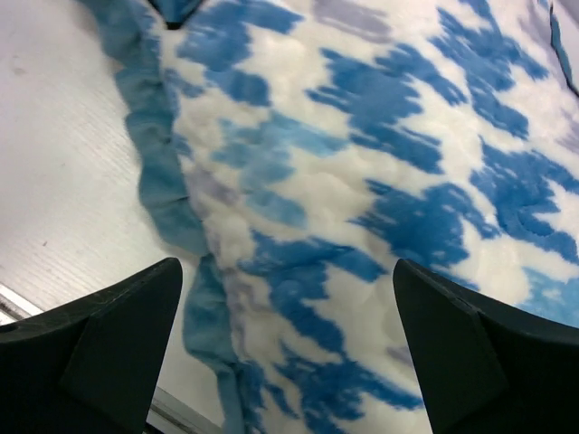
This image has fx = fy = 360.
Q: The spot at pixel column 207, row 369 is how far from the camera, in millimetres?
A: Measured from the camera, the spot at pixel column 207, row 369 is 324 mm away.
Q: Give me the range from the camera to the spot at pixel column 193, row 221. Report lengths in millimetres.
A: The z-distance from the camera to the spot at pixel column 193, row 221 is 260 mm.
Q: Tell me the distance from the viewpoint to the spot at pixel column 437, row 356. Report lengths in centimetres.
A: Seen from the camera, the spot at pixel column 437, row 356 lies at a depth of 10.1 cm.
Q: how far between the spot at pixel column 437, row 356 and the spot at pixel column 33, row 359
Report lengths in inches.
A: Taking depth into account, the spot at pixel column 437, row 356 and the spot at pixel column 33, row 359 are 3.9 in apart.
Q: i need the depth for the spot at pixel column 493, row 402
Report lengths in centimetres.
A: The spot at pixel column 493, row 402 sits 7.3 cm from the camera.
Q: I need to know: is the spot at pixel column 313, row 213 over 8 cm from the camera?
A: Yes.
